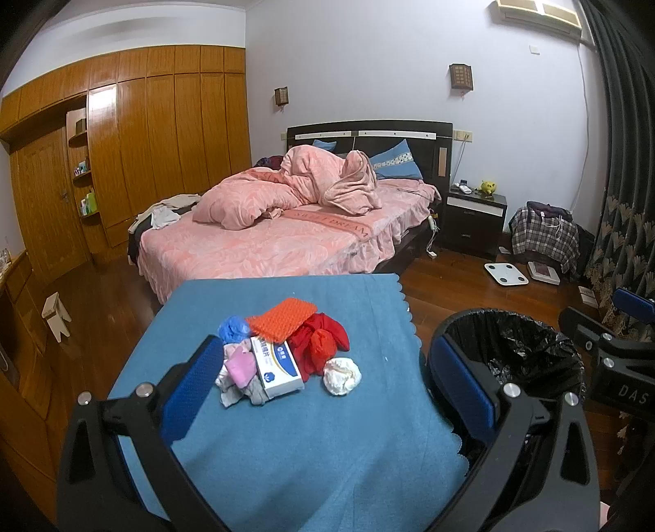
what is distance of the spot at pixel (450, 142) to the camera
It's 233 cm away.
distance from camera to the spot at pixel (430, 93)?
The depth is 229 cm.
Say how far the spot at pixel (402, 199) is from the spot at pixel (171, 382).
About 206 cm apart.
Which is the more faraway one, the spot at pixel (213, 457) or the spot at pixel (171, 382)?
The spot at pixel (213, 457), by depth.
